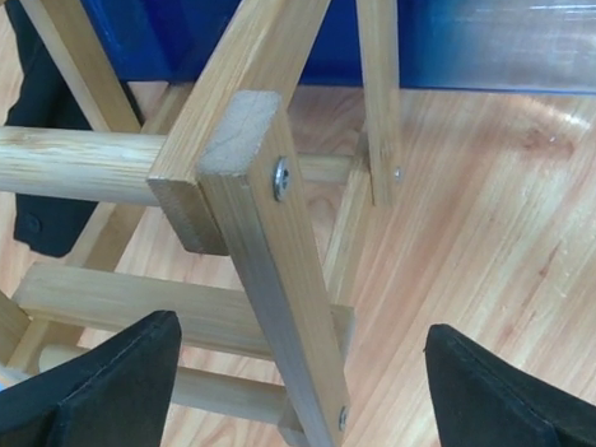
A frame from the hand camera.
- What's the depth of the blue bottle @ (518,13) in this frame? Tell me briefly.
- The blue bottle @ (518,13) appears at a camera distance of 21.6 cm.
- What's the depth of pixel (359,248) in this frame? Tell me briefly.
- Pixel (359,248) appears at a camera distance of 21.3 cm.
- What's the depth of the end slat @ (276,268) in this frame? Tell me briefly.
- The end slat @ (276,268) appears at a camera distance of 9.6 cm.
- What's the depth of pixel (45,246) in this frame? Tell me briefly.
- Pixel (45,246) appears at a camera distance of 37.8 cm.
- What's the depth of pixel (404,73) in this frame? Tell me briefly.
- Pixel (404,73) appears at a camera distance of 23.6 cm.
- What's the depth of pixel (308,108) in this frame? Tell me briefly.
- Pixel (308,108) appears at a camera distance of 32.4 cm.
